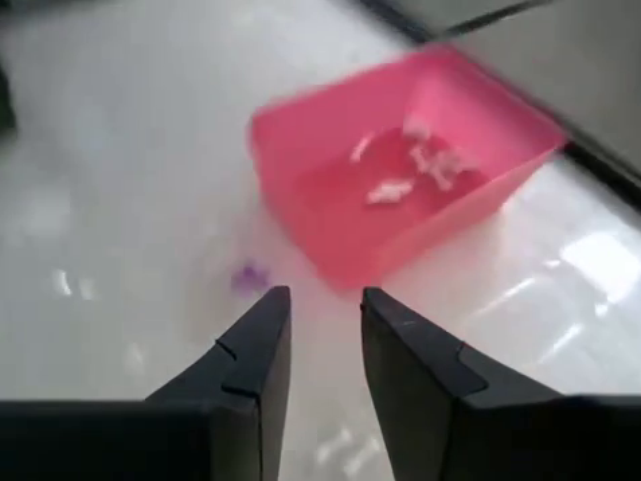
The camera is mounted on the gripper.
Depth reading at the pink bin at 417,175? Measure in m. Answer: Maybe 0.352 metres.
Where along the depth axis is the surface at 28,374, counting from the camera? Measure in m. Answer: 0.243 metres, roughly.
What's the distance from my viewpoint to the surface at 398,384? Measure in m. Answer: Estimated at 0.082 metres.
Guess how far the surface at 387,160 is from the lens. Measure in m. Answer: The camera is 0.359 metres from the surface at 387,160.
